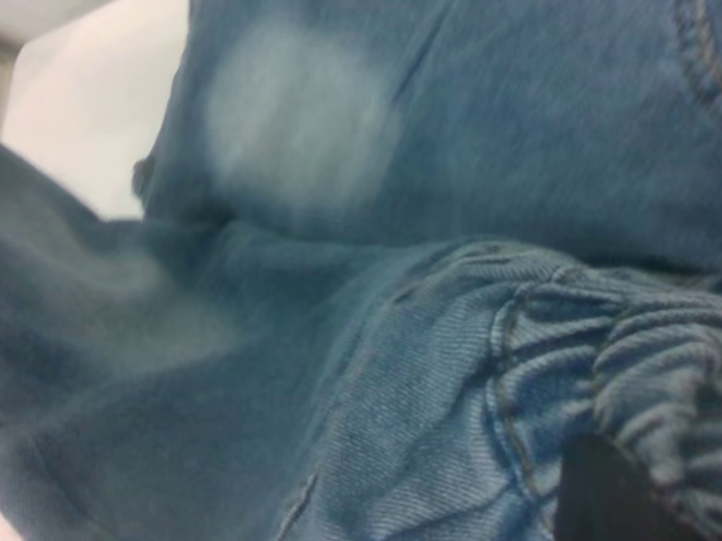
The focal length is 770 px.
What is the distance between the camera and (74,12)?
2.657 feet

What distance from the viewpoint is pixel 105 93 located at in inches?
26.77

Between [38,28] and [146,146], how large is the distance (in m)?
0.347

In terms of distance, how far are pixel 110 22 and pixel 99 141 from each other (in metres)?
0.117

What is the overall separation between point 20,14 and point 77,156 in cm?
24.4

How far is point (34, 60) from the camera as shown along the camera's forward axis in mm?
816

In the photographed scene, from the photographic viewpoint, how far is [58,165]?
2.373 feet

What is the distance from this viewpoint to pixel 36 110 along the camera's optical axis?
0.789 metres

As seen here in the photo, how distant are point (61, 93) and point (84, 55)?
48 millimetres

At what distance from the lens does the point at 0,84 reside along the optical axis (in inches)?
35.60

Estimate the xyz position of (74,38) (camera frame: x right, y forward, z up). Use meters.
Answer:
(-0.279, 0.752, 0.226)

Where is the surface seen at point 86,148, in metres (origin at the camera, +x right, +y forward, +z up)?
(-0.245, 0.686, 0.109)

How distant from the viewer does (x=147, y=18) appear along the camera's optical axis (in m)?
0.658

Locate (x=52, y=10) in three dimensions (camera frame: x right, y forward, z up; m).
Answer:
(-0.324, 0.812, 0.273)

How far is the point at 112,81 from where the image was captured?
677mm

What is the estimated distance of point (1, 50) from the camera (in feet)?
2.973

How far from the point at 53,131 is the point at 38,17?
16.7cm
